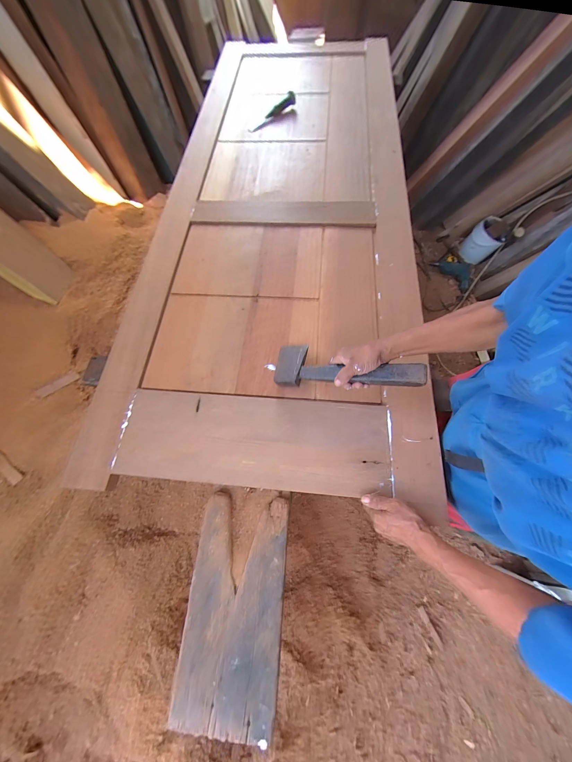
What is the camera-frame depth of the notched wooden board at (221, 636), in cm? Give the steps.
Edge pixels: (277, 495), (241, 745)
Actual size across the line of sight ≈ 50.1 cm
Apparent size = √((277 - 241)² + (745 - 495)²) = 253 px
Focal length ≈ 260 px
Distance = focal length · actual size / apparent size = 260 · 50.1 / 253 = 51.5 cm
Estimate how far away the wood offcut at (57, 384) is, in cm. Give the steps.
Edge pixels: (36, 397), (78, 373)
Actual size across the line of sight ≈ 14.2 cm
Apparent size = √((78 - 36)² + (397 - 373)²) = 48 px
Distance = focal length · actual size / apparent size = 260 · 14.2 / 48 = 76.9 cm
